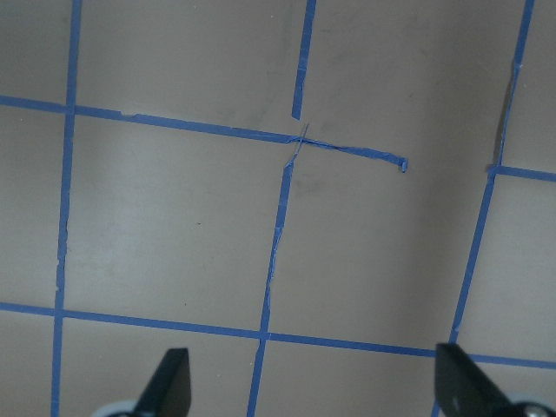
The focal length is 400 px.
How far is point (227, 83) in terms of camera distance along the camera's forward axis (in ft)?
1.445

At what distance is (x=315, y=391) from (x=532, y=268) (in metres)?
0.310

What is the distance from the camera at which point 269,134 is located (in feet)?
1.484

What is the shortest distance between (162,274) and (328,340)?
0.220 metres

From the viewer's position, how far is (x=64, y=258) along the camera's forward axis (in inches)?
18.44

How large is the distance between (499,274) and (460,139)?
17.5cm

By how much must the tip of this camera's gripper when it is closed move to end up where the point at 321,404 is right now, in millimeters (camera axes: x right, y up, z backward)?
(43, -192, -357)

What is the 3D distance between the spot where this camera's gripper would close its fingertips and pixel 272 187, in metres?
0.315

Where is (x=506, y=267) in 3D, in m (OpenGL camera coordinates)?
(0.278, -0.070, -0.494)

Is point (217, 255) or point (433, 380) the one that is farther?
point (433, 380)

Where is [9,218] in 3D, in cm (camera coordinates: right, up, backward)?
(-30.6, -1.0, -45.7)

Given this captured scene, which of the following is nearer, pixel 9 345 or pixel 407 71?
pixel 407 71

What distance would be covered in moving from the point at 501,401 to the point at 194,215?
0.392 metres

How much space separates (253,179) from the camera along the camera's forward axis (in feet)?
1.512

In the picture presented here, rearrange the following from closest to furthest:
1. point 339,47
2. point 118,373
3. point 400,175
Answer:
point 339,47, point 400,175, point 118,373

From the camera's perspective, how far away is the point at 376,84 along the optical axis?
447 millimetres

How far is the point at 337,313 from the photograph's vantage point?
1.626ft

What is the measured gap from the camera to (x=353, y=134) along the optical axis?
1.495 feet

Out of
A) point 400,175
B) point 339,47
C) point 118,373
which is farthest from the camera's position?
point 118,373

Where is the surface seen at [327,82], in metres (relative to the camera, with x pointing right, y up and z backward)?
(0.053, 0.140, -0.444)

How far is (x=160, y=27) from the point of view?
1.400ft

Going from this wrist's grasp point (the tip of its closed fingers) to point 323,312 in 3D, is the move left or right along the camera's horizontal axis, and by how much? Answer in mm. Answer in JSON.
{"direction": "right", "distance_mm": 42}

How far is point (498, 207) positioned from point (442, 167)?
0.282 feet

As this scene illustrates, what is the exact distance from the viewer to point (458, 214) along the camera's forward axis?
0.478 meters

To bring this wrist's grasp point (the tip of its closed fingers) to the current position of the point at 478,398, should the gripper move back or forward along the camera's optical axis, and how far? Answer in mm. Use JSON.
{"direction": "back", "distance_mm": 47}

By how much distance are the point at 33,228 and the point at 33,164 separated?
0.239ft

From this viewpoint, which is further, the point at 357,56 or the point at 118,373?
the point at 118,373
